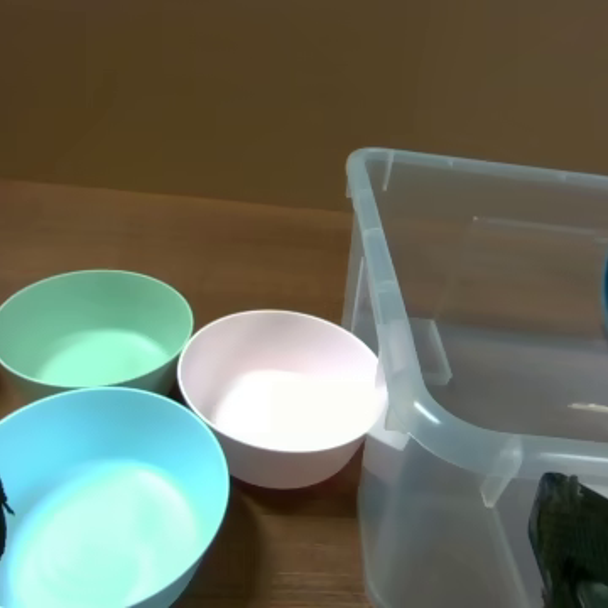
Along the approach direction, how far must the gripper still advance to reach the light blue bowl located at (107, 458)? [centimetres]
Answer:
Around 15.7 cm.
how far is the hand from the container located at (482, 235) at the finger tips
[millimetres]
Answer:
Around 345 mm.
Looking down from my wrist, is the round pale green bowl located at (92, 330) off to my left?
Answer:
Yes.
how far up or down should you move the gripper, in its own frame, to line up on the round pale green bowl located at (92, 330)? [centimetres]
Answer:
Down 12.0 cm.
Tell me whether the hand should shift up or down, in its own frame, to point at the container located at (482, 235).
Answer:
Down.
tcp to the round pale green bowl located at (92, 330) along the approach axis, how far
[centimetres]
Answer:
Around 27.9 cm.
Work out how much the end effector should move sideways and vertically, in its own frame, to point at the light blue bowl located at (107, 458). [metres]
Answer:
Left 0.088 m and down 0.132 m.
